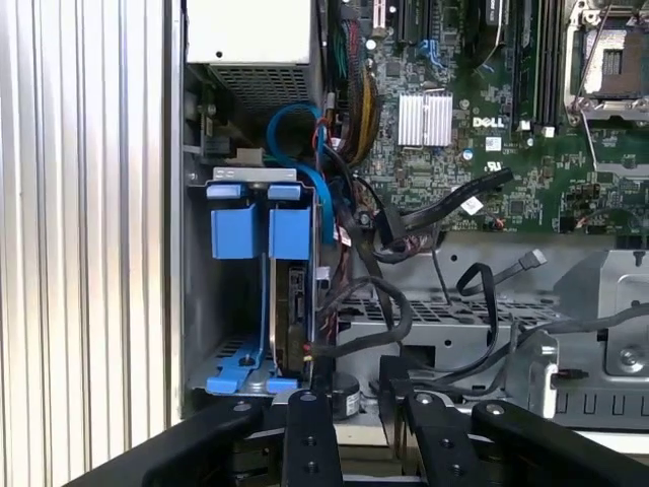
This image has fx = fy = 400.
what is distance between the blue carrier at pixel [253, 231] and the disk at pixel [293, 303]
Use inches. 1.8 in.
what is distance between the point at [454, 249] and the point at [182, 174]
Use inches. 9.6 in.
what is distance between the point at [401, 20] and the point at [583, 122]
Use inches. 6.7 in.
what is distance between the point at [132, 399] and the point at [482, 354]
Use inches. 12.7 in.
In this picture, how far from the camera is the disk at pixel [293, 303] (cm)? 21.9 cm.
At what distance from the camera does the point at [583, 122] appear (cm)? 32.4 cm.
